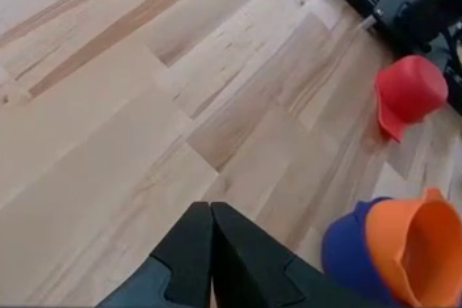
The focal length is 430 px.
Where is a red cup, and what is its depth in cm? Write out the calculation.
Location: (412, 91)
Edge pixels: (386, 68), (423, 115)
Span in the image = √((423 − 386)² + (115 − 68)²) = 60 px
Actual span ≈ 6.9 cm
Depth = focal length × actual span / span in the image = 430 × 6.9 / 60 = 49.5 cm
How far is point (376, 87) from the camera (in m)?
0.507
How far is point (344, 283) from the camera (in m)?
0.317
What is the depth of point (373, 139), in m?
0.459
